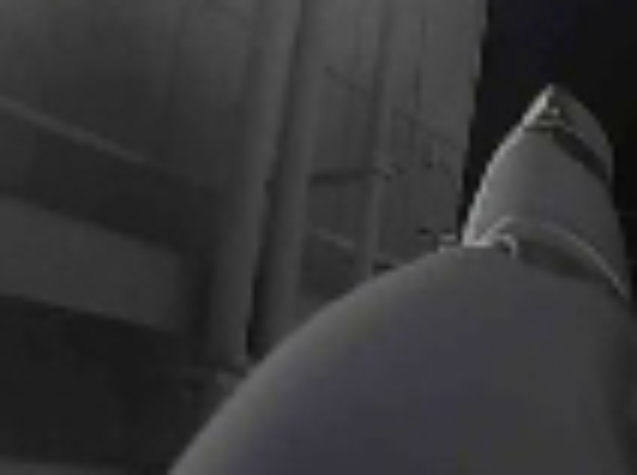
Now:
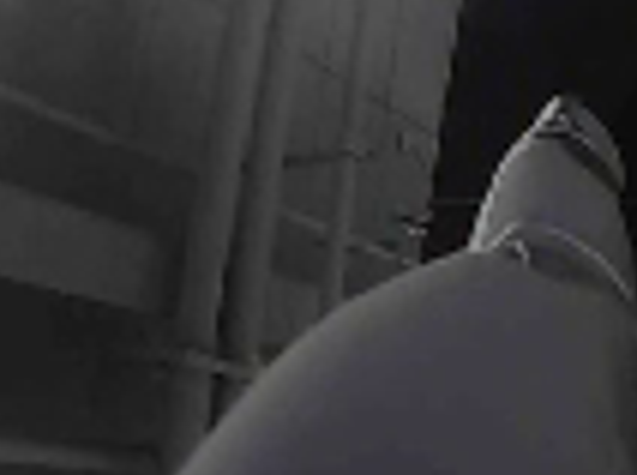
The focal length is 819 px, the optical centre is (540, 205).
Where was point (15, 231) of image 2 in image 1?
[41, 254]
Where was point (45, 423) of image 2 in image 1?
[74, 446]
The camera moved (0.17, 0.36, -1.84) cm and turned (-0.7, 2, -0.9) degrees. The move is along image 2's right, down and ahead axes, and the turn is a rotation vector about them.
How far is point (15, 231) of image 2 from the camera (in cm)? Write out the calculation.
Match in image 1: (41, 254)
Lens distortion: too large to triangulate
Depth ~ 180.5 cm
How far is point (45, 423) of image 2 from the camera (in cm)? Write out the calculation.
Match in image 1: (74, 446)
Lens distortion: too large to triangulate
Depth ~ 218.9 cm
